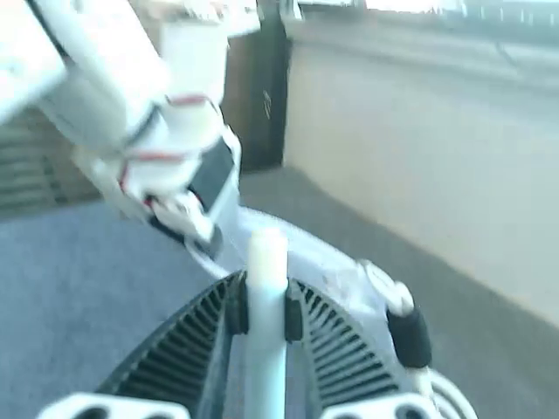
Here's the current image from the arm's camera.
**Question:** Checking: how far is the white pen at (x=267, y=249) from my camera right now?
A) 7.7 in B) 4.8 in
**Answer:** B) 4.8 in

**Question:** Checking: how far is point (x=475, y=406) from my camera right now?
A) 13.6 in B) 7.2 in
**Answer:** A) 13.6 in

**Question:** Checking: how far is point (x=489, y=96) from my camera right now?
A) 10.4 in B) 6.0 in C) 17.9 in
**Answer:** C) 17.9 in

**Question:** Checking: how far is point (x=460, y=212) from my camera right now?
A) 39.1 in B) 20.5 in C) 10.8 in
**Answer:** B) 20.5 in

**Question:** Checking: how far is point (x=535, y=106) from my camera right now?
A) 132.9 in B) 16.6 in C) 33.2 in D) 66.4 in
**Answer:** B) 16.6 in

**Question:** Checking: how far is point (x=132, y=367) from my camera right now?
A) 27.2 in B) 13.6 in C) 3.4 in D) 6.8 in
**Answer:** C) 3.4 in

